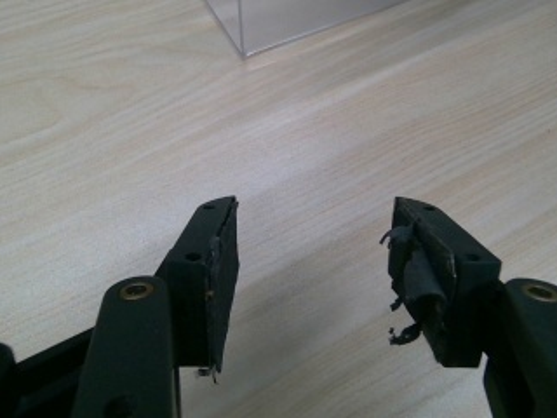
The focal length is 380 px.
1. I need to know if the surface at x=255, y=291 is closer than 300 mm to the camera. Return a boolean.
true
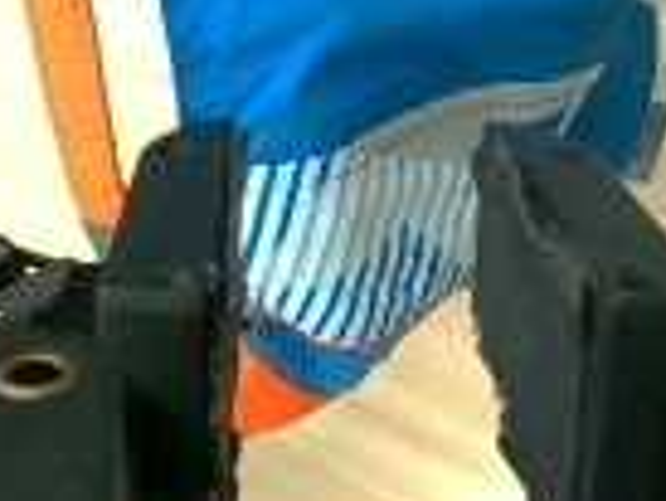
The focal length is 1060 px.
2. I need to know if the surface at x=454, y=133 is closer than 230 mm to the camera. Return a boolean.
true
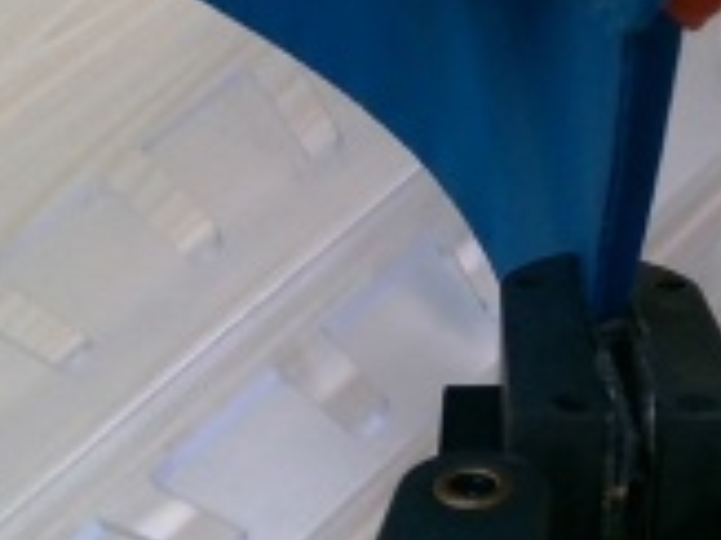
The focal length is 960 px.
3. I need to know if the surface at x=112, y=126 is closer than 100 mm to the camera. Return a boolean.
false
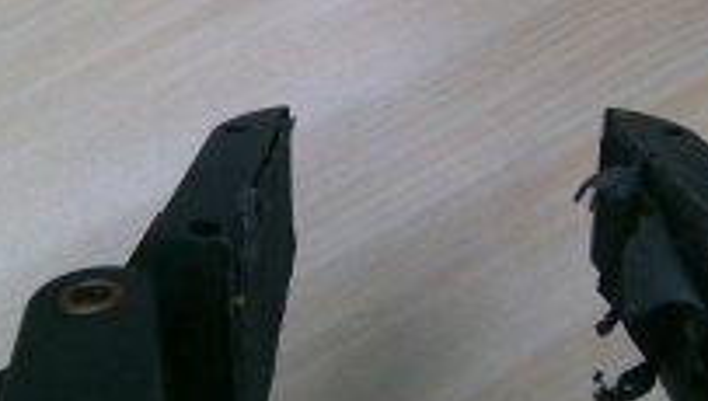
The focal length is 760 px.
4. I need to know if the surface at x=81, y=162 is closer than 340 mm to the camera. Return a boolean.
true
